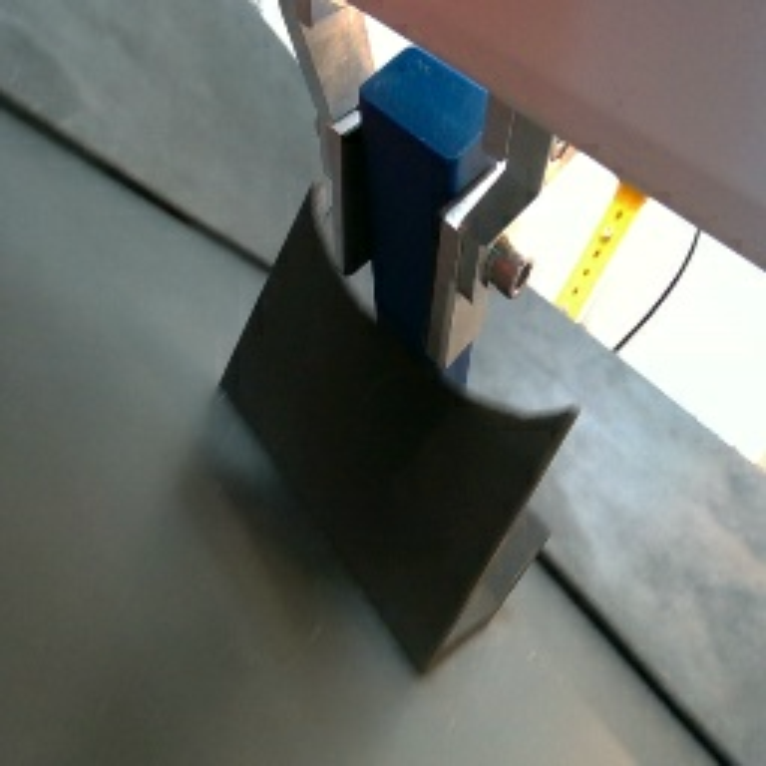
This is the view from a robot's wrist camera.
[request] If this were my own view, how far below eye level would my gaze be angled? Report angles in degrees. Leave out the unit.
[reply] 9
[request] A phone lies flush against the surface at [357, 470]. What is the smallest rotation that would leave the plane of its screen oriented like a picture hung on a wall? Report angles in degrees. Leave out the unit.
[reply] 1
